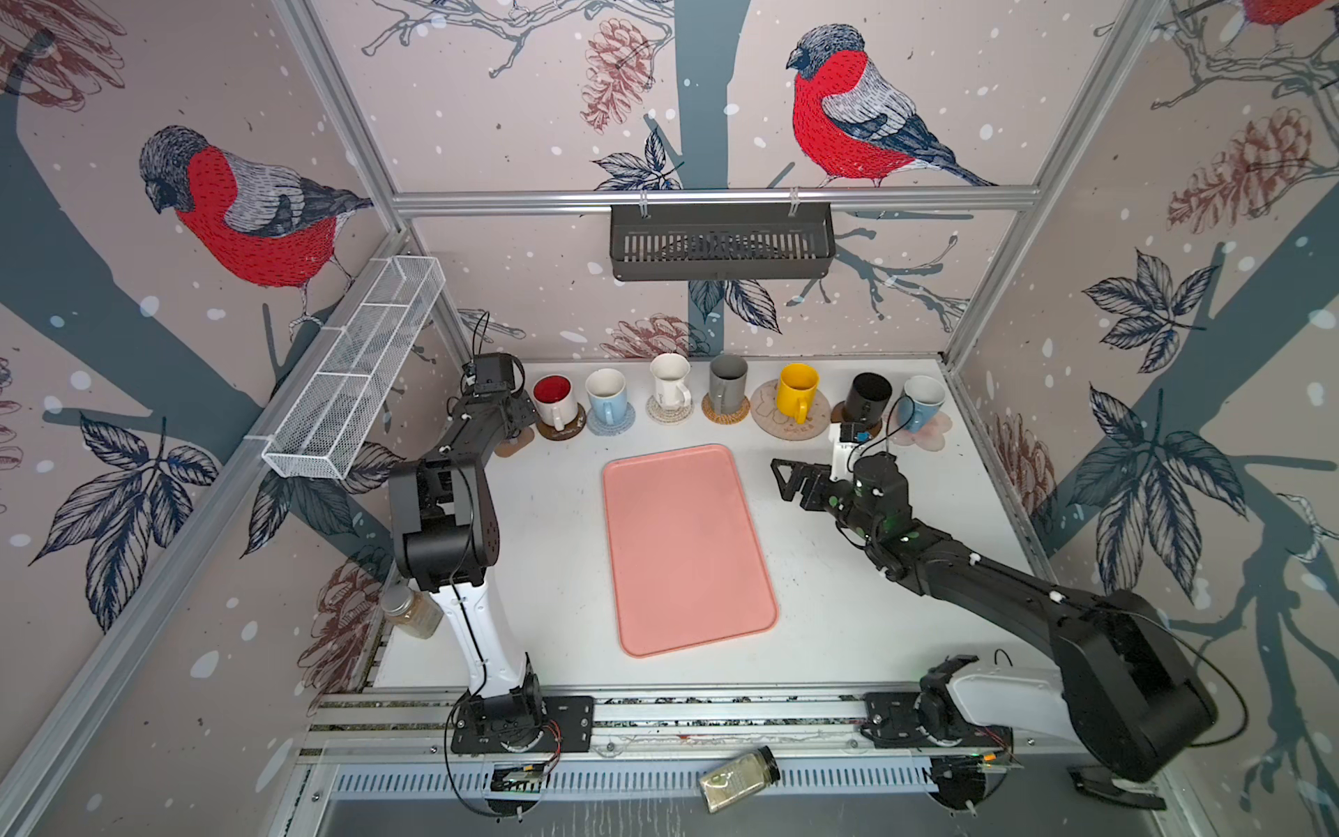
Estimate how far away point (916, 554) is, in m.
0.623
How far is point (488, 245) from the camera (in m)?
1.041
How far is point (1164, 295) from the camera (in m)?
0.696
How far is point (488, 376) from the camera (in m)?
0.800
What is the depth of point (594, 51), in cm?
79.9
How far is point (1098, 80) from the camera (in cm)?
79.1
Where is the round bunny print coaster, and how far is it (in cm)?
(763, 396), 115.2 cm
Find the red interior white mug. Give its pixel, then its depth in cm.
(556, 406), 104.3 cm
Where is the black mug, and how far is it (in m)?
(868, 395), 1.030 m
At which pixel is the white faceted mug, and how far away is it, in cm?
(669, 371), 109.2 cm
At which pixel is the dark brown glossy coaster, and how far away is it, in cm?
(573, 430), 109.5 cm
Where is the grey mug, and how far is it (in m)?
(728, 374), 1.055 m
